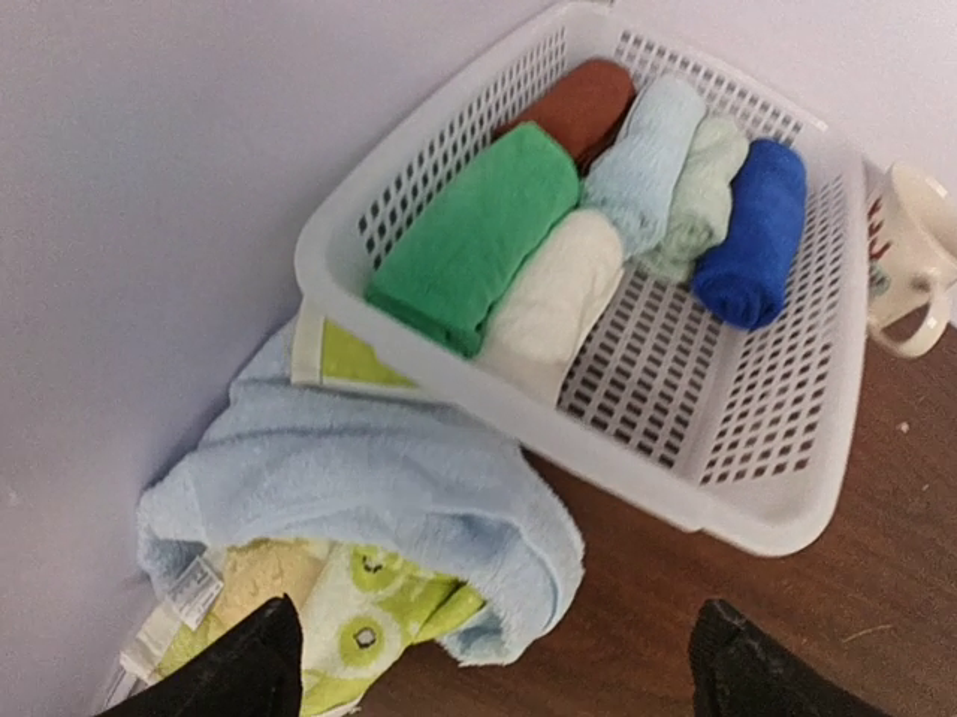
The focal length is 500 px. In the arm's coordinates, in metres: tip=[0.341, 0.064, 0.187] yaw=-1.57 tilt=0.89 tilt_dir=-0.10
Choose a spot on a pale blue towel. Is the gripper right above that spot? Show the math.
Pale blue towel: at (413, 478)
Going straight down, the gripper lands at: (460, 618)
Gap right in the picture ≈ -0.022 m
Gap up in the picture ≈ 0.053 m
Picture right, in the arm's axes = (cos(yaw), sin(yaw)) = (cos(-1.57), sin(-1.57)) = (0.001, -1.000)
Picture up, in the arm's axes = (-sin(yaw), cos(yaw)) = (1.000, 0.001)
Move = gap right × picture right + gap up × picture up = -0.022 × (0.001, -1.000) + 0.053 × (1.000, 0.001) = (0.053, 0.022) m
New position = tip + move = (0.341, 0.064) + (0.053, 0.022) = (0.394, 0.086) m
Distance to move = √(0.053² + 0.022²) = 0.057 m
Lined up (within 0.02 m)? 0.057 ≥ 0.02, so no
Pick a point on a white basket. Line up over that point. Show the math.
White basket: at (715, 426)
Going straight down, the gripper lands at: (460, 618)
Gap right in the picture ≈ 0.154 m
Gap up in the picture ≈ 0.106 m
Picture right, in the arm's axes = (cos(yaw), sin(yaw)) = (cos(-1.57), sin(-1.57)) = (0.001, -1.000)
Picture up, in the arm's axes = (-sin(yaw), cos(yaw)) = (1.000, 0.001)
Move = gap right × picture right + gap up × picture up = 0.154 × (0.001, -1.000) + 0.106 × (1.000, 0.001) = (0.106, -0.154) m
New position = tip + move = (0.341, 0.064) + (0.106, -0.154) = (0.447, -0.090) m
Distance to move = √(0.106² + (-0.154)²) = 0.187 m
Already lined up (within 0.02 m)? 0.187 ≥ 0.02, so no
